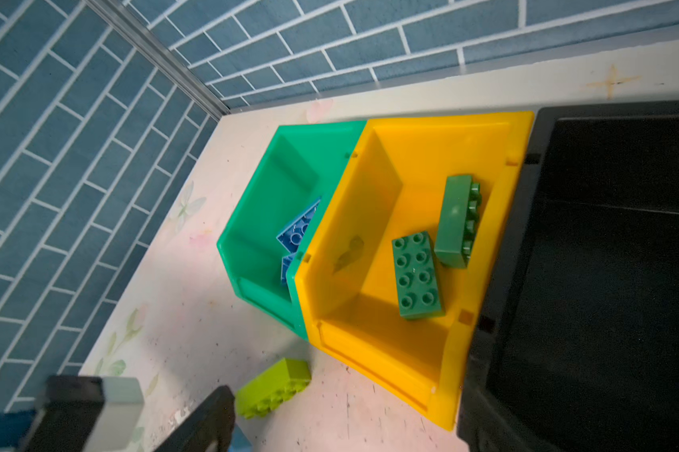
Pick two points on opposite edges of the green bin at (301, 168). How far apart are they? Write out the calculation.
Actual size ~ 18.4 cm
Edge pixels: (257, 307), (307, 125)
Size in the image = sqrt((307 - 257)**2 + (307 - 125)**2) = 189 px
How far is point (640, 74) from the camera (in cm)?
21.3
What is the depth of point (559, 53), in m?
0.268
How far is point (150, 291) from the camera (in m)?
0.474
